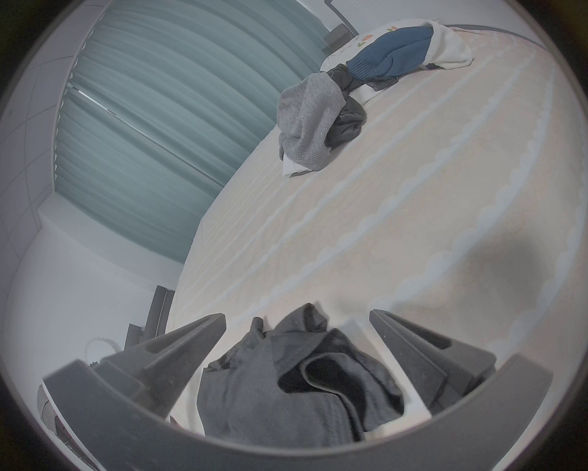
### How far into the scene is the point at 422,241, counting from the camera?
0.109 m

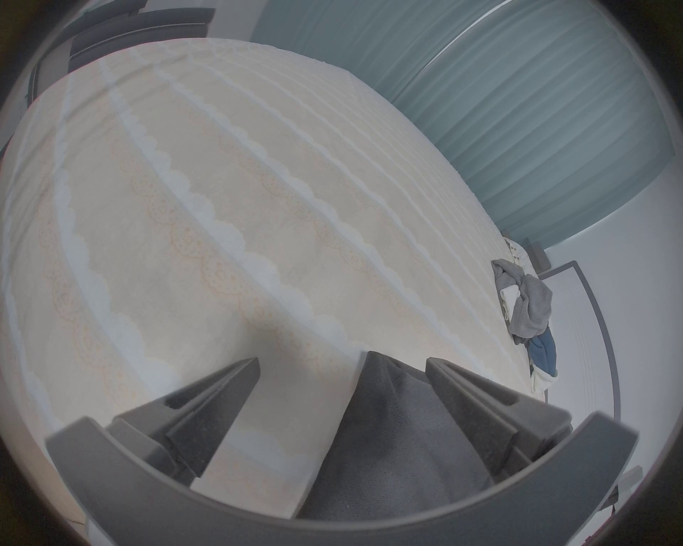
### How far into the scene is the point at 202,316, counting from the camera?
0.077 m

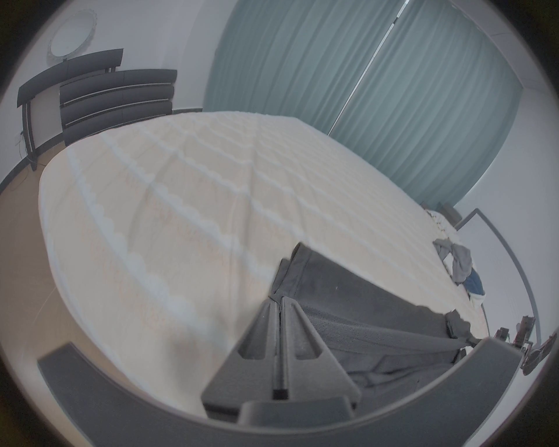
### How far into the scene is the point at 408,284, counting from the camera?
0.228 m

